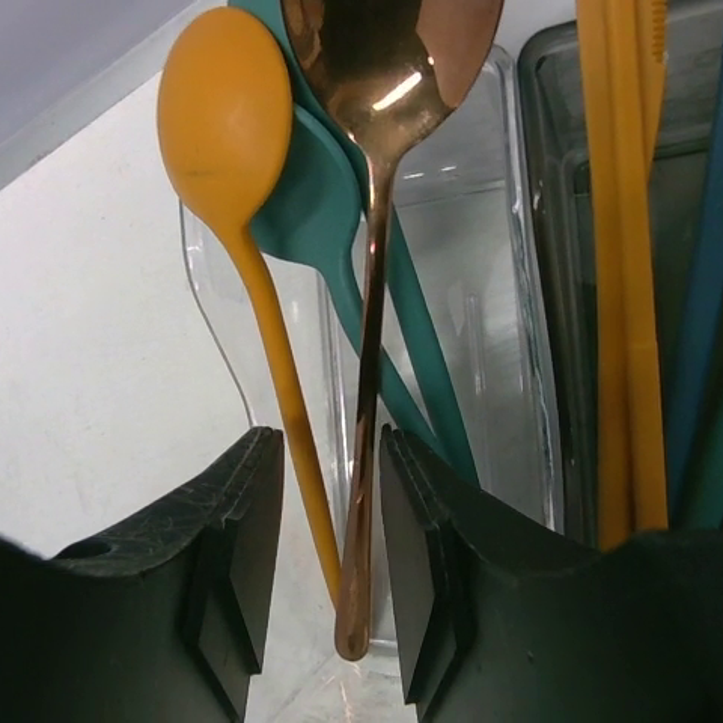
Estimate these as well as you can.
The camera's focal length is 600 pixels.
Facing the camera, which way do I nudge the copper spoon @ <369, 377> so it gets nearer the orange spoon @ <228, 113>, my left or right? right
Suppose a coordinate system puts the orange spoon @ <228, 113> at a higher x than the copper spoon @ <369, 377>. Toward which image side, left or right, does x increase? left
